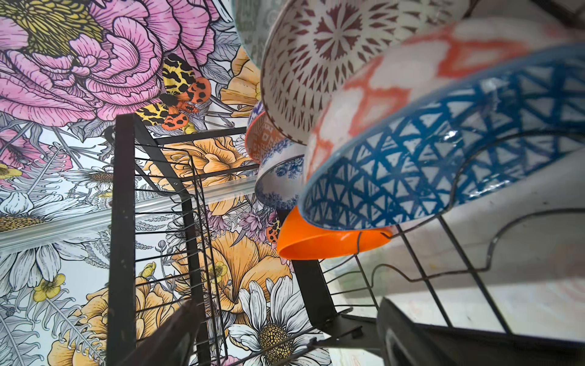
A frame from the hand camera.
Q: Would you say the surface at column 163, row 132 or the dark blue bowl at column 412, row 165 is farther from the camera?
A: The surface at column 163, row 132.
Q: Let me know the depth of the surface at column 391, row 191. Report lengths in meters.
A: 0.148 meters.
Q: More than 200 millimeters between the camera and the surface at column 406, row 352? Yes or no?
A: No.
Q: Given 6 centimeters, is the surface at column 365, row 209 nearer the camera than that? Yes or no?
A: No.
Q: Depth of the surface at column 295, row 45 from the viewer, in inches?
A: 5.4 inches.
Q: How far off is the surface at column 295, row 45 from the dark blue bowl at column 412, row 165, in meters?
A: 0.110 meters.
